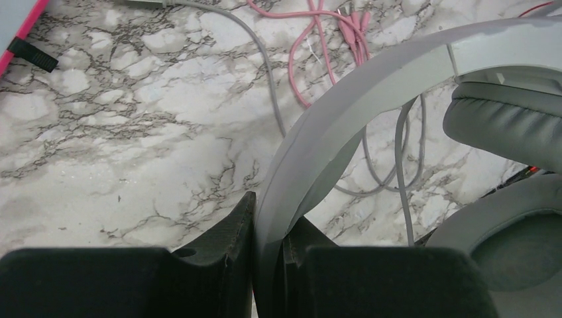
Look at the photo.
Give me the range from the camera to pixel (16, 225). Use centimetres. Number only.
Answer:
26.1
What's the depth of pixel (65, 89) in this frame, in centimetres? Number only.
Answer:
26.1
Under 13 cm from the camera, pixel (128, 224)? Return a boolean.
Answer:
False
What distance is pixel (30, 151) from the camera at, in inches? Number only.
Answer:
10.1
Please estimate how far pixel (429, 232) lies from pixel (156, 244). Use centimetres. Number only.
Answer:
38.2
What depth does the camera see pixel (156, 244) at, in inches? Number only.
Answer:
11.9
